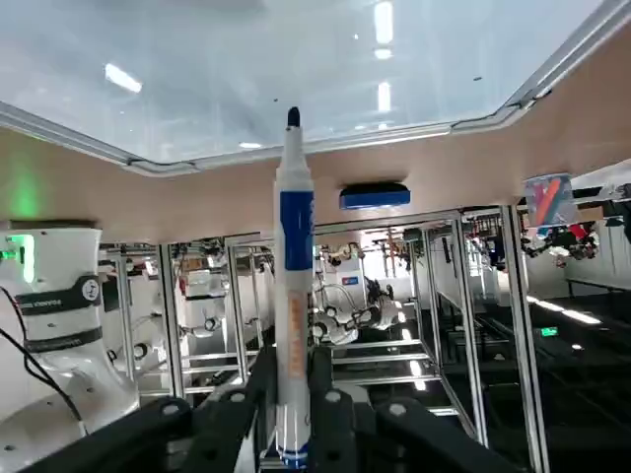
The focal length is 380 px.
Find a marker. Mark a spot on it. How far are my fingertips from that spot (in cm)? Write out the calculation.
Where the fingertips would meet: pixel (296, 366), depth ≈ 15.6 cm
Marker: pixel (293, 296), depth ≈ 13.4 cm
Forward = object depth - fingertip depth = 13.4 - 15.6 = -2.2 cm
Right of the fingertips ≈ 0.0 cm
Down from the fingertips ≈ -3.2 cm
Total distance = √(forward² + right² + down²) = √((-2.2)² + 0.0² + (-3.2)²) = 3.9 cm
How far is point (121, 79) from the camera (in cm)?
17.5
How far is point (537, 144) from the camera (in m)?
0.449
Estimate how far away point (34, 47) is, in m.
0.144
